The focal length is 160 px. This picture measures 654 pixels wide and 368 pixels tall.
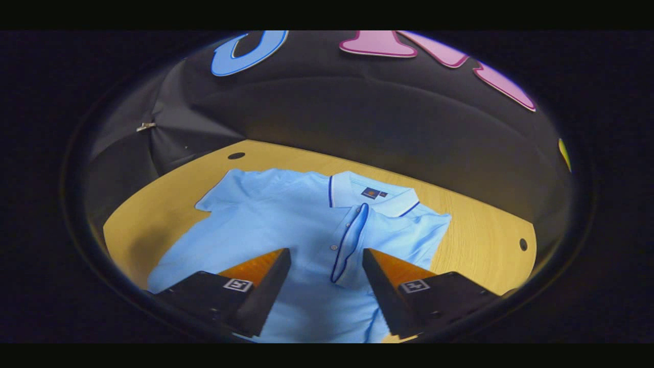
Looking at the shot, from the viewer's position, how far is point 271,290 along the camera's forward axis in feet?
0.275

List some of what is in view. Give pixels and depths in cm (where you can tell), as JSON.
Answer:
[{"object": "table", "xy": [485, 239]}, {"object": "light blue polo shirt", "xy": [286, 220], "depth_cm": 24.1}]

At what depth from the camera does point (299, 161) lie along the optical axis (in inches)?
16.60

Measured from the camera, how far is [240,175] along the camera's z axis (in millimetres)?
328

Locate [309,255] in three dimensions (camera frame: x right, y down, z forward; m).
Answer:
(-0.023, 0.091, 0.193)

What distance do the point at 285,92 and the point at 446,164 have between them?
1.426ft

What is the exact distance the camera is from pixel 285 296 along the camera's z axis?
13.8cm

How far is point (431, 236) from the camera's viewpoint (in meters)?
0.213

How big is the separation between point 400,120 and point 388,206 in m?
0.198

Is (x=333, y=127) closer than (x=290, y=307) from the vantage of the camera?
No

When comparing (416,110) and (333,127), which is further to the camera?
(333,127)

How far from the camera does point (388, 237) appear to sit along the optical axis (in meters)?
0.219

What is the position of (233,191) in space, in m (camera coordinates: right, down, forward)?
(-0.200, -0.011, 0.283)

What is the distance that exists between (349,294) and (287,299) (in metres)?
0.075

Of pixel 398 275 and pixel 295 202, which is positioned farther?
pixel 295 202

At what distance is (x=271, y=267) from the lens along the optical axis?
0.347 feet

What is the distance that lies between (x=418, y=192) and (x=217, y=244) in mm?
440

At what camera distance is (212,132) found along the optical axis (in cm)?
45.8
